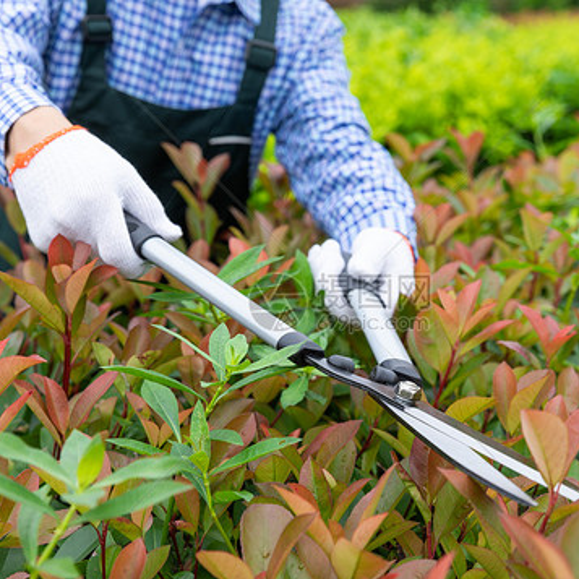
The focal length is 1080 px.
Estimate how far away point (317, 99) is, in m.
1.450
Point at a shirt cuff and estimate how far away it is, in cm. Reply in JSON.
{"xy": [8, 115], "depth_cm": 114.8}
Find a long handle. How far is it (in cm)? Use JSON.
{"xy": [208, 286], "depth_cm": 96.1}
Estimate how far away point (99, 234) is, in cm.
108.1
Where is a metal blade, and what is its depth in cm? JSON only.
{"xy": [427, 432], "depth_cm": 84.0}
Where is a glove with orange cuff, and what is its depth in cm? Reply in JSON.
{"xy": [86, 197], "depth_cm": 107.0}
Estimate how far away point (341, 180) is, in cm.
136.8
